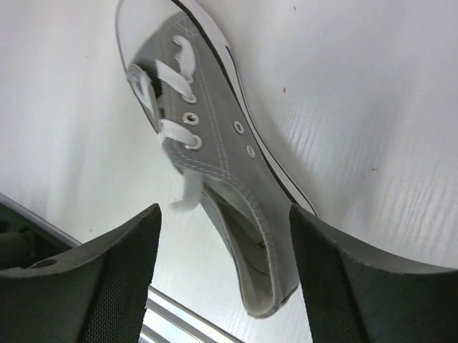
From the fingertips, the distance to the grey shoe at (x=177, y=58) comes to 10.3 centimeters.
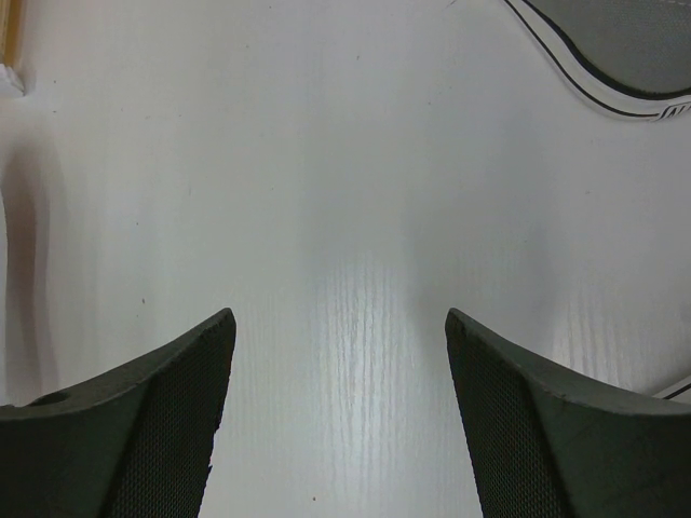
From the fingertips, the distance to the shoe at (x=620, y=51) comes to 15.3 centimeters.
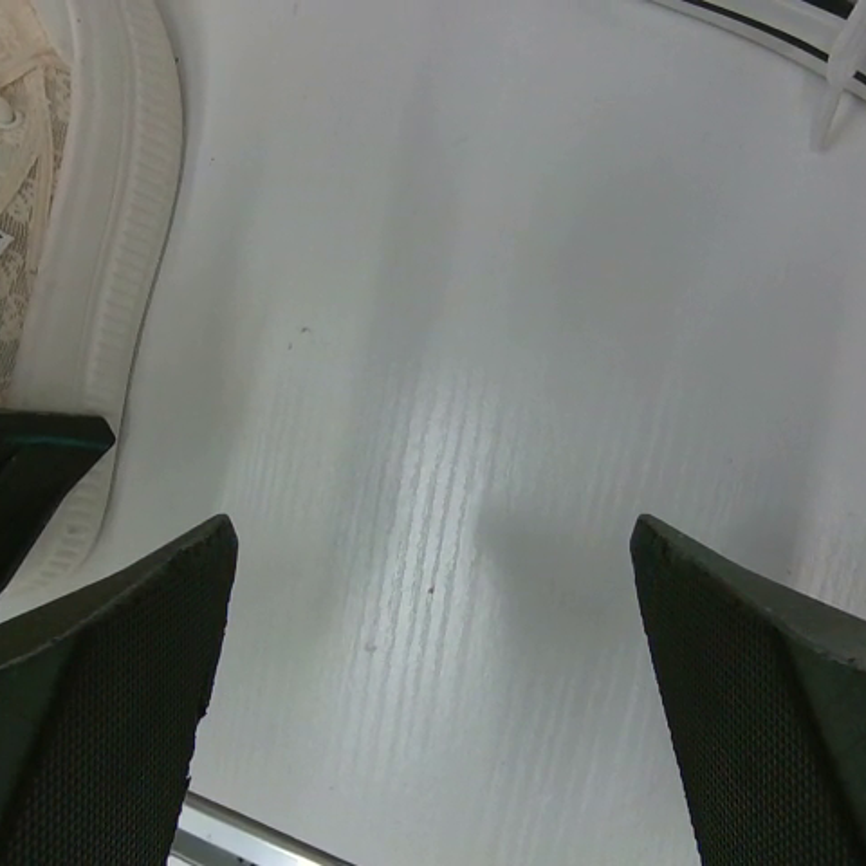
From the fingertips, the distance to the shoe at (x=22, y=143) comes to 19.1 centimeters.
